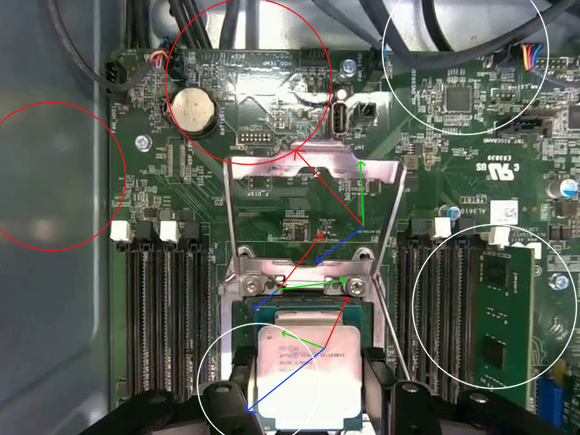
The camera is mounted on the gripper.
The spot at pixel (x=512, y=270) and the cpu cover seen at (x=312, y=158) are 9 cm apart.
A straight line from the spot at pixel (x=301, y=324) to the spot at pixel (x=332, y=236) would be 4 cm long.
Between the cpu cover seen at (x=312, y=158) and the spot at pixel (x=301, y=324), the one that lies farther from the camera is the spot at pixel (x=301, y=324).
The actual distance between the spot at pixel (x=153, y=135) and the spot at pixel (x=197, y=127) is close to 2 cm.
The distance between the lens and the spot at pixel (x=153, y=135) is 17 cm.
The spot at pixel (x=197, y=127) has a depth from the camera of 16 cm.
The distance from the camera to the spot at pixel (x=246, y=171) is 12 cm.
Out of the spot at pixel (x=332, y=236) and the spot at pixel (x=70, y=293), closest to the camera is the spot at pixel (x=70, y=293).
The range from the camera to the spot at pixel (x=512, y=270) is 14 cm.
